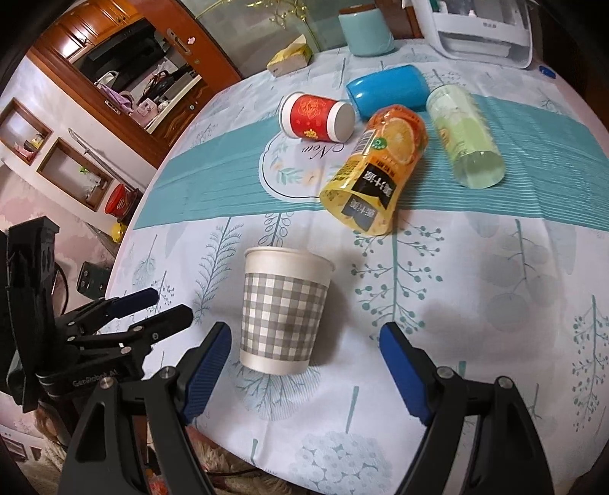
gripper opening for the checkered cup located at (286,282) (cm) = 5.5
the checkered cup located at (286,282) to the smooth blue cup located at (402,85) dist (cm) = 27.4
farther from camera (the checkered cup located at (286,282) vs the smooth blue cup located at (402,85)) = smooth blue cup
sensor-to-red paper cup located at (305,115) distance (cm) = 24.2
